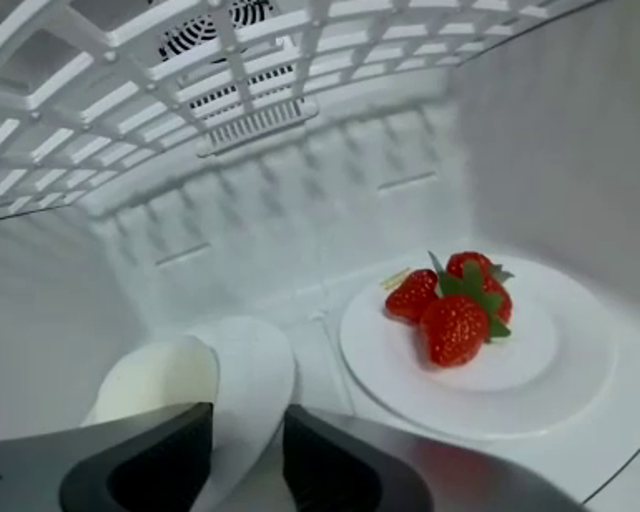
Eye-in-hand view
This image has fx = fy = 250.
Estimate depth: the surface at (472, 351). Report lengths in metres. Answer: 0.110 m.
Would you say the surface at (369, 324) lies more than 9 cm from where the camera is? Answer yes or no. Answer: Yes.
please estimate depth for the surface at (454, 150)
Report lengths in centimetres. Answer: 22.2 cm.
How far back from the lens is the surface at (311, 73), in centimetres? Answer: 13.8 cm.
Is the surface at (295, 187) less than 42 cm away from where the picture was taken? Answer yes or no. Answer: Yes.
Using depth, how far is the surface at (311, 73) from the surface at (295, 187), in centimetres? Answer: 8.9 cm.
